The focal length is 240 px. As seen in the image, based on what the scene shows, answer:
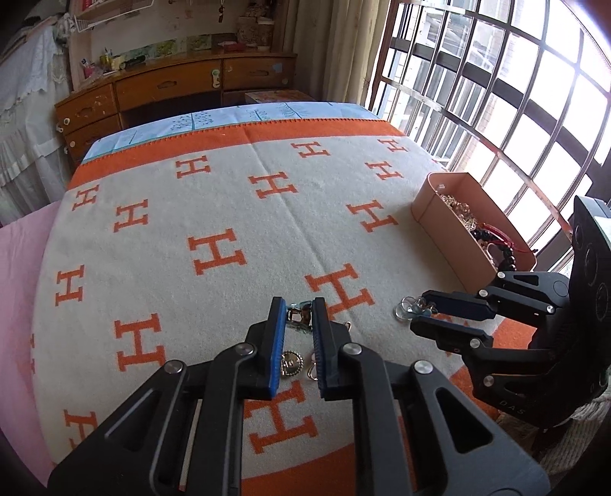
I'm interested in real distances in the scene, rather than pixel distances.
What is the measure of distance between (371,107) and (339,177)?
0.819m

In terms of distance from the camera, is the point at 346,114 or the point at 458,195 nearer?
the point at 458,195

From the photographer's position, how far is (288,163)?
1.003 feet

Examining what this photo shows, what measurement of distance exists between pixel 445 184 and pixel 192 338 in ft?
1.153

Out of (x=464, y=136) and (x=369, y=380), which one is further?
(x=464, y=136)

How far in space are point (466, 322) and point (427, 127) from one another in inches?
30.43

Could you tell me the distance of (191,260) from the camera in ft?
0.637

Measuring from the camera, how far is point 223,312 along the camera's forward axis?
0.169 m

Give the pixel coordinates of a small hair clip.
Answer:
[298, 313]

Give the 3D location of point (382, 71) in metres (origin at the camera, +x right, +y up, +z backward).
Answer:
(0.349, 0.698, -0.751)

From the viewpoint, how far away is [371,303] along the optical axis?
7.43 inches

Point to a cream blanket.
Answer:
(236, 214)

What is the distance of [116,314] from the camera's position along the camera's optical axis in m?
0.147

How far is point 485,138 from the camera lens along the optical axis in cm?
47.2

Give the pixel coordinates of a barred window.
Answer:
(496, 95)

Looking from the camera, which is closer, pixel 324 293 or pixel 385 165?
pixel 324 293

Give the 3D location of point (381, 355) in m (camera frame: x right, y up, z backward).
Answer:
(0.065, -0.092, -0.160)

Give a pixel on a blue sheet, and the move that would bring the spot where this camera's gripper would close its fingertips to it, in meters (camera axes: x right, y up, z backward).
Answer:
(229, 118), offset (-0.135, 0.268, -0.266)

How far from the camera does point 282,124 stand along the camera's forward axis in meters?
0.389

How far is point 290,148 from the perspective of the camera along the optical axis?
13.11 inches

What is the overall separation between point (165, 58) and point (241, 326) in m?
1.390
